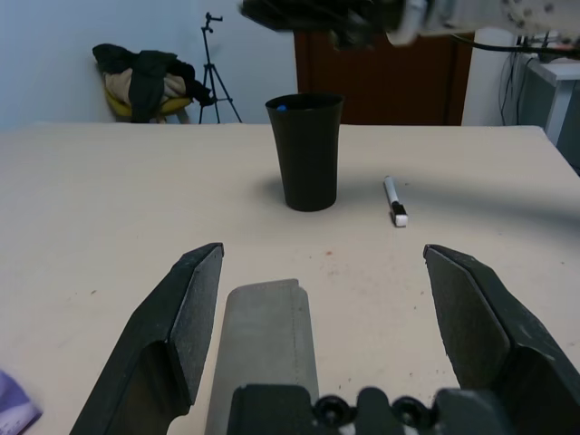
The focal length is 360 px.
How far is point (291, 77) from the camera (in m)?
2.126
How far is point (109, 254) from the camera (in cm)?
35.8
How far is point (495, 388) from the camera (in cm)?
7.8
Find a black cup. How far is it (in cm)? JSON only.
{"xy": [304, 120], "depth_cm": 33.3}
